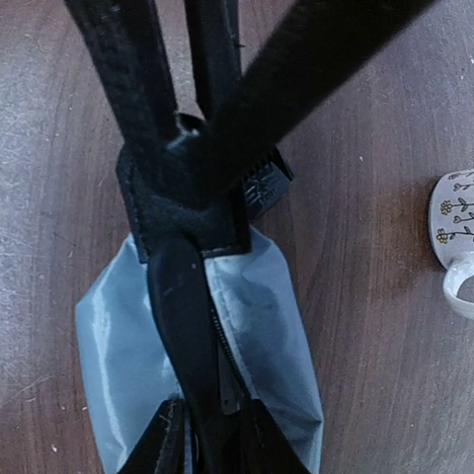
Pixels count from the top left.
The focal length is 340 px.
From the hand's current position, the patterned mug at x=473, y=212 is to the right.
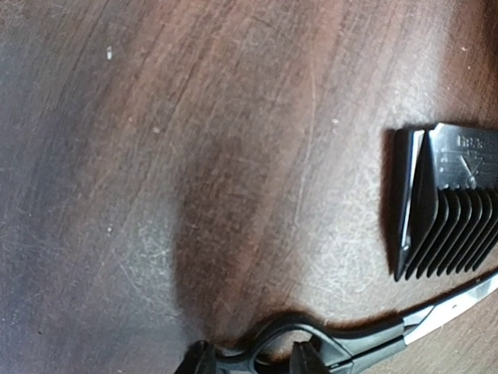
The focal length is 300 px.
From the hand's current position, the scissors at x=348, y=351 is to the right.
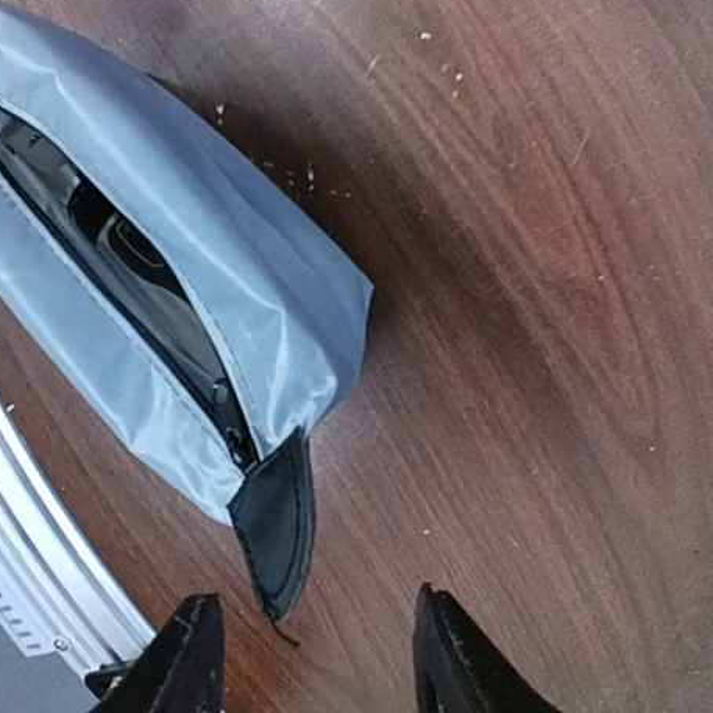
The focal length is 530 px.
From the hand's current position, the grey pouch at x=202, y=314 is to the left.
